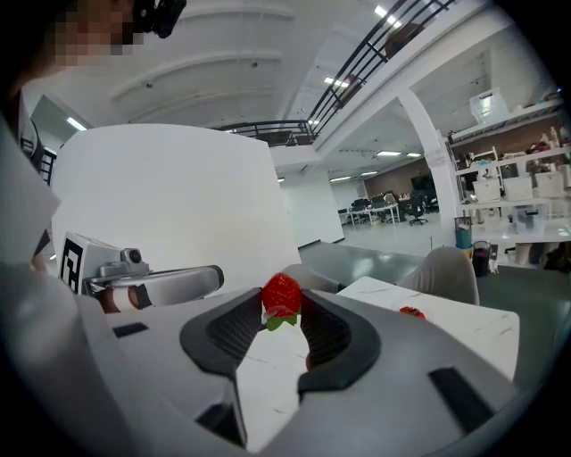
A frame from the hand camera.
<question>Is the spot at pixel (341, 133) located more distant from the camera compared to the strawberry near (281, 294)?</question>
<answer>yes</answer>
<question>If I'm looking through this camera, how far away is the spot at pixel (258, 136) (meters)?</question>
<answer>3.050</answer>
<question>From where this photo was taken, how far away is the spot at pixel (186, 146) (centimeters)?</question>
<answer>98.1</answer>
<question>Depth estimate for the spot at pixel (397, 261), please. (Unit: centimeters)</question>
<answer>181.2</answer>
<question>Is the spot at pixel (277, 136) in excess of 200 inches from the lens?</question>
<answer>no</answer>
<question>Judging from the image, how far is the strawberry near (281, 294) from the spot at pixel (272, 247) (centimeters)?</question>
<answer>118.7</answer>
